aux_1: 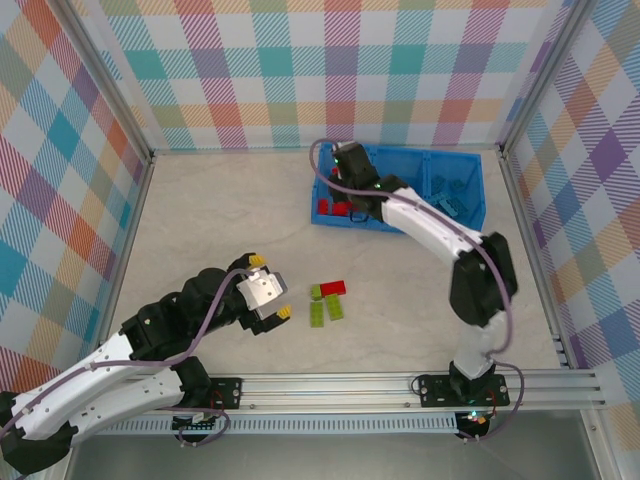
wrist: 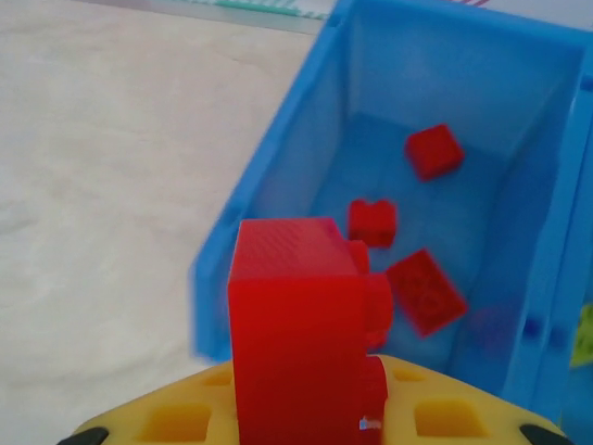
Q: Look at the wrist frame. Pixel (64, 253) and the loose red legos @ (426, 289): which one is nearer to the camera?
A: Comparing pixel (64, 253) and the loose red legos @ (426, 289), the smaller distance from the camera belongs to the loose red legos @ (426, 289).
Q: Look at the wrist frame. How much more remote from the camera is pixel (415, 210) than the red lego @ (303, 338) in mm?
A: Relative to the camera, pixel (415, 210) is deeper than the red lego @ (303, 338) by 256 mm.
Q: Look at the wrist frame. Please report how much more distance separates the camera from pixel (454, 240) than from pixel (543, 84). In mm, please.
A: The range offset of pixel (454, 240) beyond pixel (543, 84) is 50 mm.
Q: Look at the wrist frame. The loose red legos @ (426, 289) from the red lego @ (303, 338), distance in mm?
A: The actual distance between the loose red legos @ (426, 289) and the red lego @ (303, 338) is close to 227 mm.
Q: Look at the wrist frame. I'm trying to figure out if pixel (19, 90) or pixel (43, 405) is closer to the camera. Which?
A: Between pixel (19, 90) and pixel (43, 405), the one closer to the camera is pixel (43, 405).
